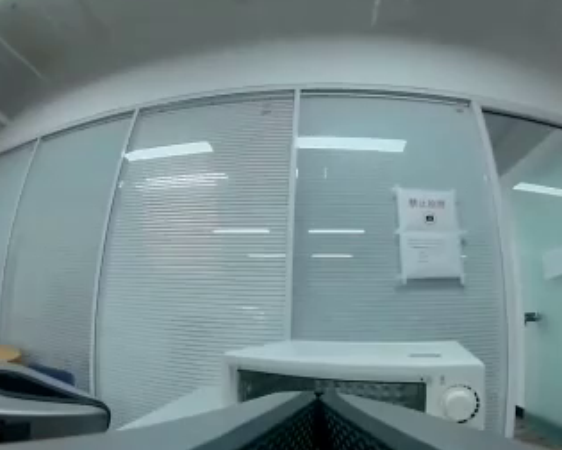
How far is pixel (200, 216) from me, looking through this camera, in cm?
138.0 cm.
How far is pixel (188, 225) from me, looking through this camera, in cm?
137.6 cm.
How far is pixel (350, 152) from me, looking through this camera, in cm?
136.3 cm.
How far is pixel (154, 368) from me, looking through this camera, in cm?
116.8 cm.
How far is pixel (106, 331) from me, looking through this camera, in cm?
127.2 cm.
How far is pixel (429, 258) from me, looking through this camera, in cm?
111.9 cm.
